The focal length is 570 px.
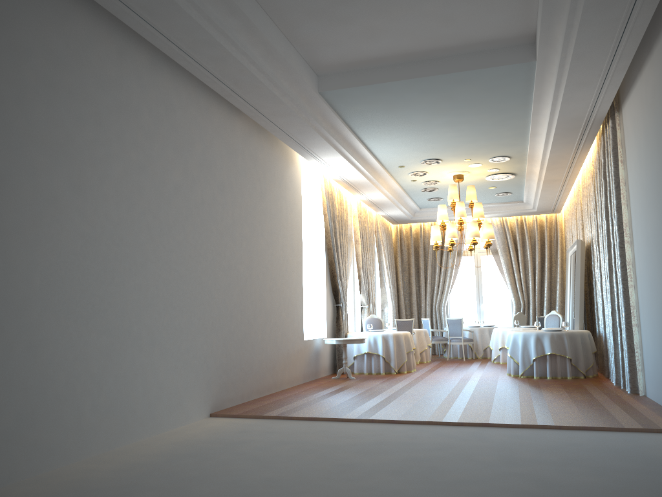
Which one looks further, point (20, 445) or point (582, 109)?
point (582, 109)

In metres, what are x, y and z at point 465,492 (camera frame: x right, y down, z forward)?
(0.92, 1.66, 3.89)

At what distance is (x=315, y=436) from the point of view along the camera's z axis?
5856mm

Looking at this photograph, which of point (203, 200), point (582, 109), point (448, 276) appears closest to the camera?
point (203, 200)

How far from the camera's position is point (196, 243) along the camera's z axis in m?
7.08

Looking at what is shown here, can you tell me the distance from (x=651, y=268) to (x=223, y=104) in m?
6.02

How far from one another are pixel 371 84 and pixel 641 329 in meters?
5.05

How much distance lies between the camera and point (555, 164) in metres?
11.3

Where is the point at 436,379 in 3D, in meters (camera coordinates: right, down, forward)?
(1.94, 2.41, 10.55)

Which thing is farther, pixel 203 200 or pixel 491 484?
pixel 203 200

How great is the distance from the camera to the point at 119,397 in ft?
18.3

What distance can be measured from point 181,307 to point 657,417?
547 cm

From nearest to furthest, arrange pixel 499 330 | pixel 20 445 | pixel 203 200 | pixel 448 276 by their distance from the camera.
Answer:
pixel 20 445 → pixel 203 200 → pixel 499 330 → pixel 448 276

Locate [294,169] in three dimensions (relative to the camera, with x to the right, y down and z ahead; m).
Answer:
(-0.67, -1.44, 10.54)

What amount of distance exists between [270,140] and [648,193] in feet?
18.4

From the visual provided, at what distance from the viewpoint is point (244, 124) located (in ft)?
28.2

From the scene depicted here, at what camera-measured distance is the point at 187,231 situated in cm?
691

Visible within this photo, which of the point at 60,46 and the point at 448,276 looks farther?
the point at 448,276

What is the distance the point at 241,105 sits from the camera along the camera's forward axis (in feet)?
25.7

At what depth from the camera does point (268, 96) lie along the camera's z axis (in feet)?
24.7

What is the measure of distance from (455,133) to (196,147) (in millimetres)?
4854

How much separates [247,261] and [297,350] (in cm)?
248

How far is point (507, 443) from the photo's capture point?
17.6 ft
